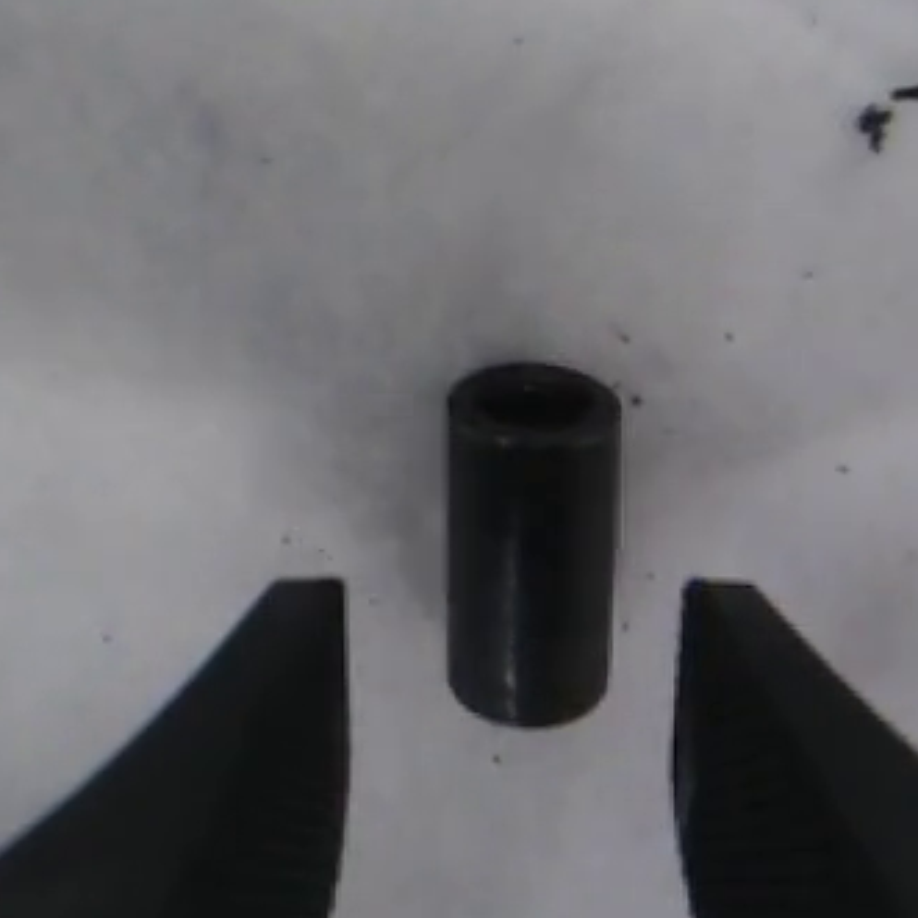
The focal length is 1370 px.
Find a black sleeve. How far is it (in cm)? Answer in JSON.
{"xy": [536, 544], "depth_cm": 13.3}
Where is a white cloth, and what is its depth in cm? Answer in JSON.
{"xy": [34, 120], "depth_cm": 12.2}
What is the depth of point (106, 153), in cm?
12.4
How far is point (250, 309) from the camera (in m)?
0.133
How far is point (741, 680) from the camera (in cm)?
9.6
